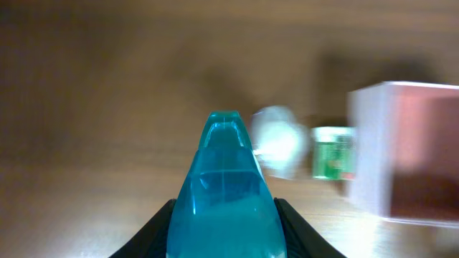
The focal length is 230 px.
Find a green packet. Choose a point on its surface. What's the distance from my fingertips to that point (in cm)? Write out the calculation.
Where the fingertips would meet: at (228, 212), depth ≈ 9.5 cm
Green packet: at (333, 138), depth ≈ 37.6 cm
Ahead = object depth − fingertip depth = 37.6 − 9.5 = 28.1 cm
Right of the fingertips ≈ 16.8 cm
Down from the fingertips ≈ -1.9 cm
Straight-line distance = √(ahead² + right² + down²) = √(28.1² + 16.8² + (-1.9)²) = 32.8 cm
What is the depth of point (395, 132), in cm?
40.4
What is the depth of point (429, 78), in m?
0.406
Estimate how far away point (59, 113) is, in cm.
39.3
